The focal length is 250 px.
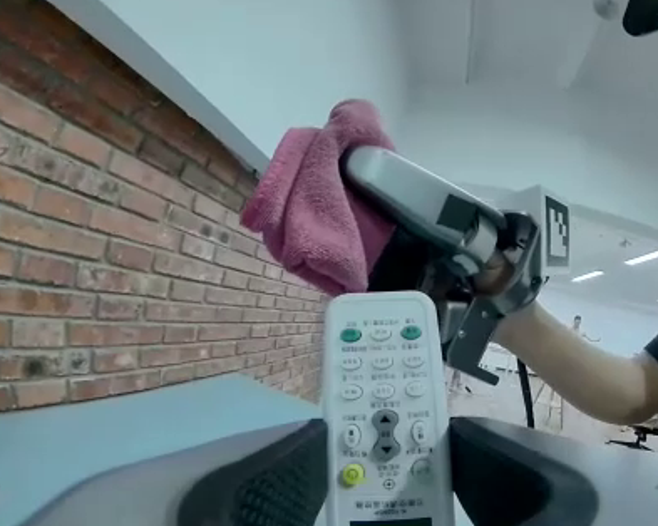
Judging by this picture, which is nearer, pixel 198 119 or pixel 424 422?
pixel 424 422

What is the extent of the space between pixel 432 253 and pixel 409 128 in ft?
7.274

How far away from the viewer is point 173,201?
0.606m

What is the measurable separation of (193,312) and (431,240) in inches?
28.62

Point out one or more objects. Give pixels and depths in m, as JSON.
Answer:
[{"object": "white remote control", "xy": [384, 446], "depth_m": 0.073}, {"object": "cloth", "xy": [320, 200], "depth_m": 0.126}]

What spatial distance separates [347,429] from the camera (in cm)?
8.0

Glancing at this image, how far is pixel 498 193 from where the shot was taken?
156.2 centimetres

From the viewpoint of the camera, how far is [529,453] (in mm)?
40

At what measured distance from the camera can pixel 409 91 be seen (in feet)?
6.672

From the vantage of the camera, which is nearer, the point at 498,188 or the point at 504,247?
the point at 504,247

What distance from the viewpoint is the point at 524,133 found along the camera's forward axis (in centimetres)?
157.7

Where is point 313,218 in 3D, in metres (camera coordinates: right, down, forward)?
(-0.007, -0.022, 0.124)

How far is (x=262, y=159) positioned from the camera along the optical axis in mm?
715

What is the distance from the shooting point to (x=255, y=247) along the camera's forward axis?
0.907m

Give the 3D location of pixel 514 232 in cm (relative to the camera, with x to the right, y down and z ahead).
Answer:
(13.3, -2.6, 15.3)

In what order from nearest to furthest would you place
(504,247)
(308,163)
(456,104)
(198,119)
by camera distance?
1. (308,163)
2. (504,247)
3. (198,119)
4. (456,104)

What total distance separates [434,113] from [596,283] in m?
3.929

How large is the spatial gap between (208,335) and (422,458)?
31.86 inches
